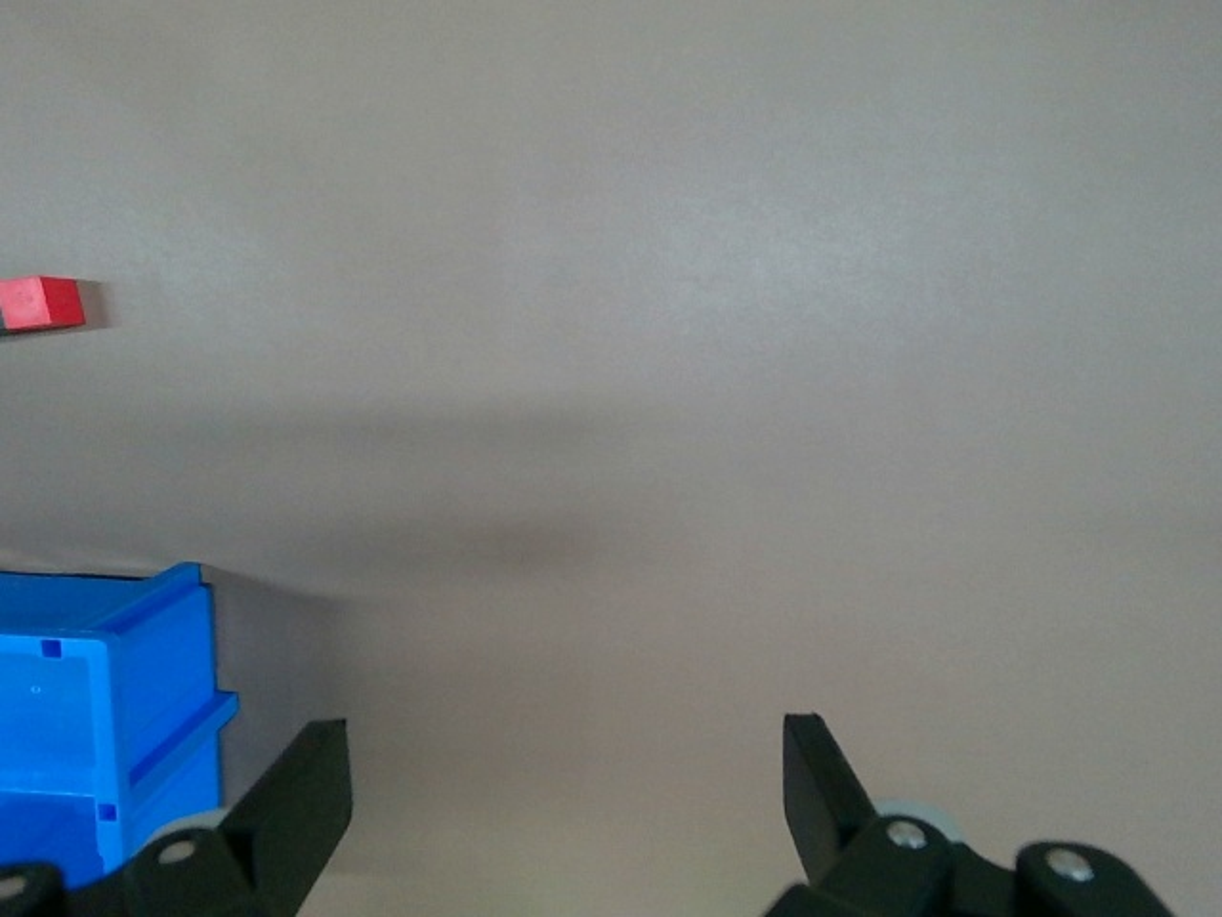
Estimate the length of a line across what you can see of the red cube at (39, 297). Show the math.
True size ≈ 3.9 cm
Edge pixels: (37, 275), (43, 329)
Apparent size = √((43 − 37)² + (329 − 275)²) = 54 px
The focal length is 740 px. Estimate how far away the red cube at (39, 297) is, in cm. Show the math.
Depth = focal length × true size / apparent size = 740 × 3.9 / 54 = 53.4 cm
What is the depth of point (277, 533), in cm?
60.7
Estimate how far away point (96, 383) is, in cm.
59.0
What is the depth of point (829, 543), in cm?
58.7
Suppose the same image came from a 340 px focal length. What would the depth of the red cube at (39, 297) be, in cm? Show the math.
Depth = focal length × true size / apparent size = 340 × 3.9 / 54 = 24.6 cm
